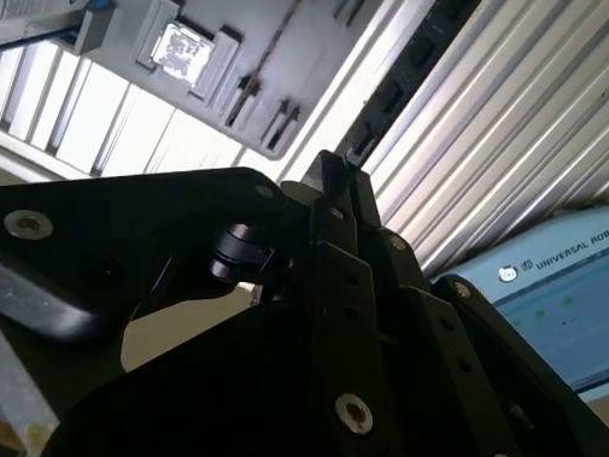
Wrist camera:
How far from the camera would you say the square silver processor is? A rough figure will do.
approximately 34 cm

The square silver processor — how wide is it in reality? A rough figure will do.
approximately 4 cm

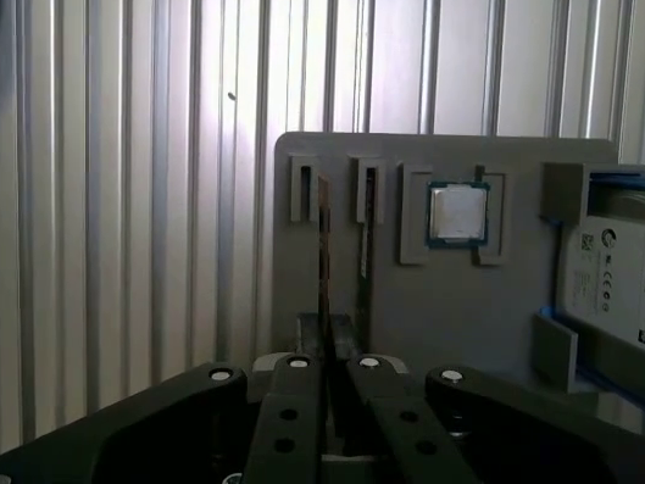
How far from the camera would you say the square silver processor is? A rough figure will do.
approximately 27 cm

